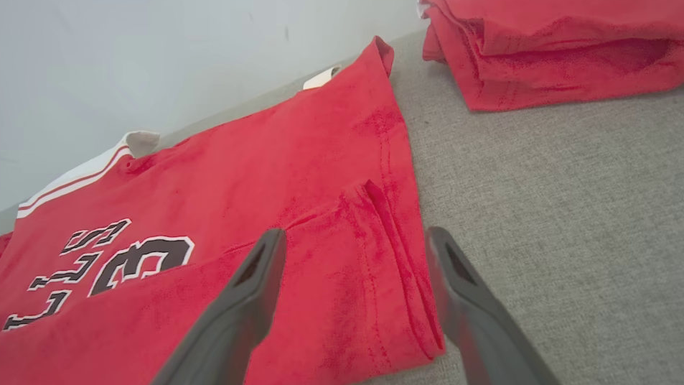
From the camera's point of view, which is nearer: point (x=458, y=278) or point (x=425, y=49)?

Point (x=458, y=278)

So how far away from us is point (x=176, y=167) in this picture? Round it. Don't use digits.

Twenty-six centimetres

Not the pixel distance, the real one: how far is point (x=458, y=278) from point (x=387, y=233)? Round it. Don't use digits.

Six centimetres

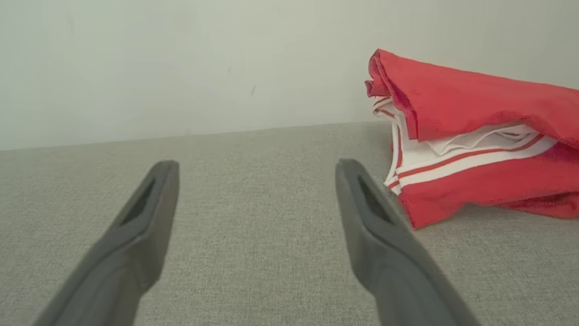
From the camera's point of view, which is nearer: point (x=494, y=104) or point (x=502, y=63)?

Point (x=494, y=104)

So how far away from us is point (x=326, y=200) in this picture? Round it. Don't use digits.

Twenty-nine centimetres

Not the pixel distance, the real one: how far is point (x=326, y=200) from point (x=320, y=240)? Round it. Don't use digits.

Four centimetres

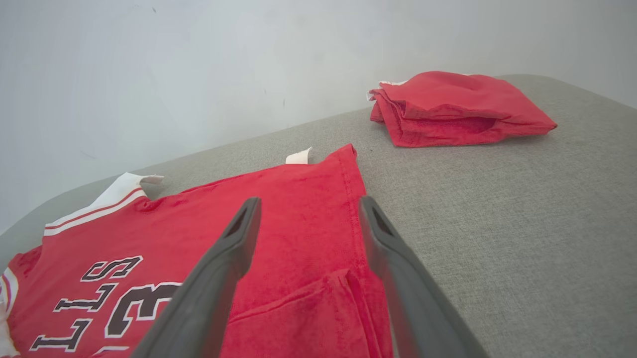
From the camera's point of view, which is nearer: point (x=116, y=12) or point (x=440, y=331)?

Point (x=440, y=331)

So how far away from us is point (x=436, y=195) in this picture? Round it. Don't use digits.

Nineteen centimetres

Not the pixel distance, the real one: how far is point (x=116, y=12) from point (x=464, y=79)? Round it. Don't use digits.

Fifty-eight centimetres

